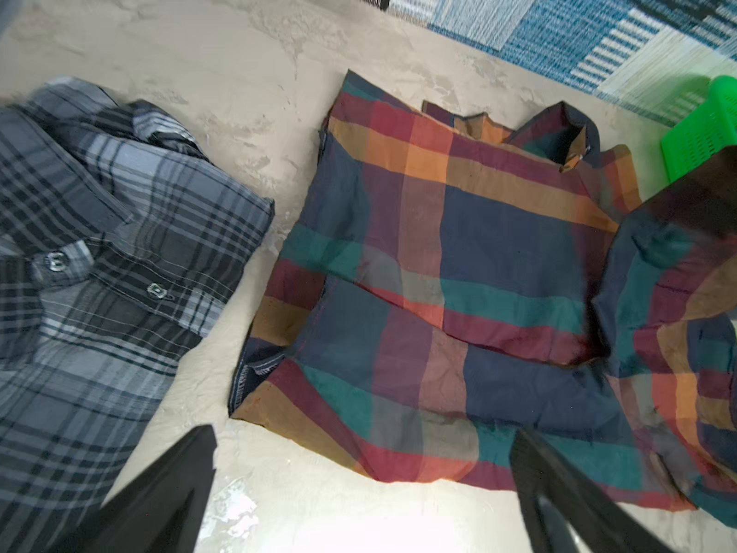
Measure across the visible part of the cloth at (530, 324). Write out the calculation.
Actual size: about 44.6 cm
Edge pixels: (506, 489), (563, 105)
Apparent size = sqrt((563 - 506)^2 + (489 - 105)^2) = 388 px
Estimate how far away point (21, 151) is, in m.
0.202
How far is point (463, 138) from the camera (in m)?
0.370
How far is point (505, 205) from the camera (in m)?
0.383
